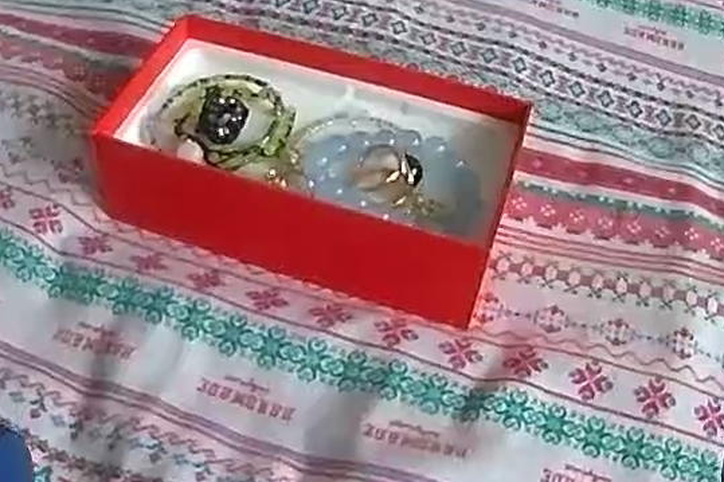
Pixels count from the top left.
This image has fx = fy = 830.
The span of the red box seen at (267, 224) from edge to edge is 4.3 inches.
